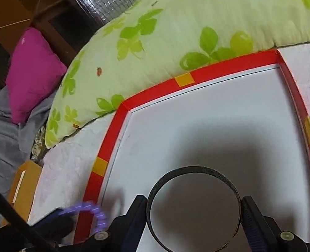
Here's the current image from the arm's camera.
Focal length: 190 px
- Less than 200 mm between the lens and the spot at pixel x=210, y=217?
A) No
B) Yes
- B
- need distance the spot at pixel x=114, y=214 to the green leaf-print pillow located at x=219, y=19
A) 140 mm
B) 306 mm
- B
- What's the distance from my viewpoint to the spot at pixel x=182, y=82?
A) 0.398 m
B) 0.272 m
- B
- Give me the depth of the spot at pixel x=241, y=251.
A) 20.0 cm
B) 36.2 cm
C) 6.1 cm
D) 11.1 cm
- D
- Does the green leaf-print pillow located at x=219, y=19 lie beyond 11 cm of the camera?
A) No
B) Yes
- B
